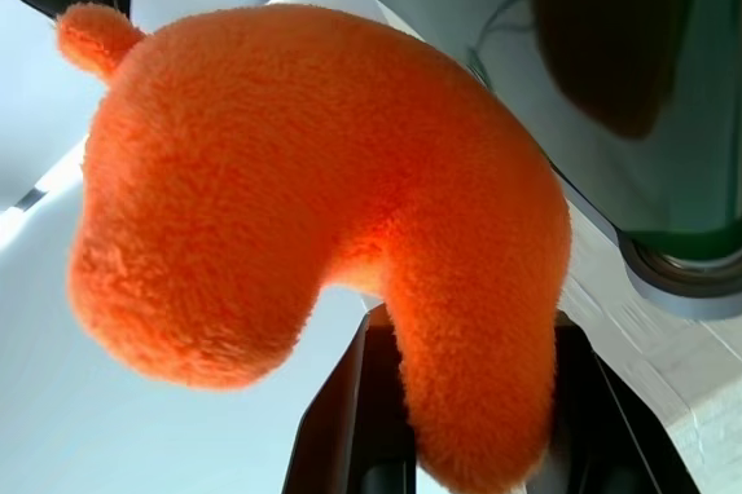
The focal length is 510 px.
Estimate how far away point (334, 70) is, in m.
0.067
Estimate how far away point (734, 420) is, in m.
0.254
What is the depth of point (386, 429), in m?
0.061
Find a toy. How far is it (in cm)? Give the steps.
Location: (282, 151)
Edge pixels: (89, 133), (554, 310)
Size in pixels = sqrt((554 - 89)**2 + (310 - 133)**2) = 498 px
Actual size ~ 6.7 cm
Distance = focal length * actual size / size in pixels = 510 * 6.7 / 498 = 6.9 cm
